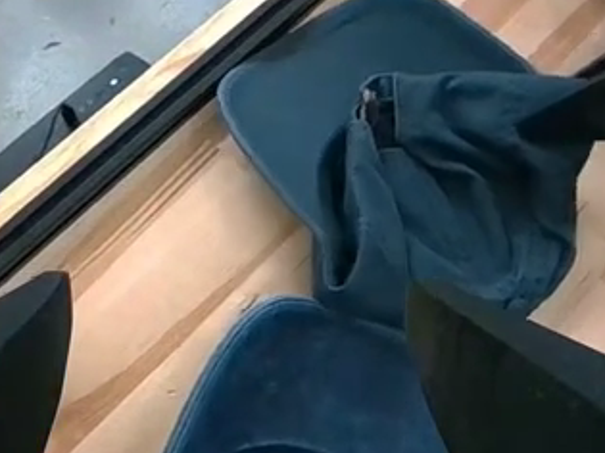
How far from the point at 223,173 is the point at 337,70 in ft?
0.323

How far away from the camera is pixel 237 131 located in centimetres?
33.6

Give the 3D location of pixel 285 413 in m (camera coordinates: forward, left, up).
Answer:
(0.321, 0.010, -0.094)

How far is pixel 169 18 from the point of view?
4.578 feet

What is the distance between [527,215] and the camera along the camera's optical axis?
15.01 inches

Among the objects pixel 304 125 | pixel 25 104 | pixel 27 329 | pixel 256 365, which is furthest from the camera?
pixel 25 104

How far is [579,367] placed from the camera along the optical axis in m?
0.077

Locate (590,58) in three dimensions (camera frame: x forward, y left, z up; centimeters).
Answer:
(44.3, -18.7, 11.2)

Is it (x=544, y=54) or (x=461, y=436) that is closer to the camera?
(x=461, y=436)

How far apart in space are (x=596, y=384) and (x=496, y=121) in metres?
0.314

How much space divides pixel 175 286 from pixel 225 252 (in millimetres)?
35

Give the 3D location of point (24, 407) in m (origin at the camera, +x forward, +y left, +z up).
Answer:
(0.079, 0.037, -0.025)

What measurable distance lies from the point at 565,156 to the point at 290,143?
0.148 meters

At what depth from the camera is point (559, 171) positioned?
36.9 centimetres

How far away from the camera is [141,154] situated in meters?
0.373

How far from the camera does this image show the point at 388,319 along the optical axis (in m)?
0.344

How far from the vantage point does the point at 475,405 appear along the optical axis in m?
0.090

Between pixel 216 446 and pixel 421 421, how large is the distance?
0.106 m

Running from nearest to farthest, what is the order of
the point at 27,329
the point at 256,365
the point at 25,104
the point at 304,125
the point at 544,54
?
the point at 27,329 < the point at 256,365 < the point at 304,125 < the point at 544,54 < the point at 25,104

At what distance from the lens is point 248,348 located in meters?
0.302

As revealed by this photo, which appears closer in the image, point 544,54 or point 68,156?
point 68,156

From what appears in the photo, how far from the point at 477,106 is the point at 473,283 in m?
0.101

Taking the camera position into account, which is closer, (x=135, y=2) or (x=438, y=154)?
(x=438, y=154)
